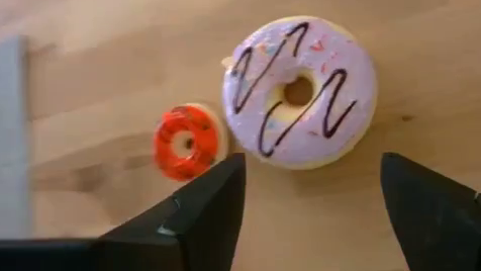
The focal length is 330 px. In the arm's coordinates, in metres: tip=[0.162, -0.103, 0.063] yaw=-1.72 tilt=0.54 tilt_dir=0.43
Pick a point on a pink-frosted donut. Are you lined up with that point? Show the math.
Pink-frosted donut: pixel (298, 137)
Going straight down, the gripper lands at: (351, 161)
Error right in the image ≈ -0.021 m
Error up in the image ≈ 0.013 m
Image right, in the arm's axes = (cos(yaw), sin(yaw)) = (cos(-1.72), sin(-1.72)) = (-0.149, -0.989)
Image up, in the arm's axes = (-sin(yaw), cos(yaw)) = (0.989, -0.149)
Move = error right * image right + error up * image up = -0.021 * (-0.149, -0.989) + 0.013 * (0.989, -0.149) = (0.016, 0.019) m
Goal = tip + move = (0.162, -0.103) + (0.016, 0.019) = (0.178, -0.084) m
Length of the move = sqrt(0.016^2 + 0.019^2) = 0.025 m
Lined up (within 0.02 m)? 0.025 >= 0.02, so no
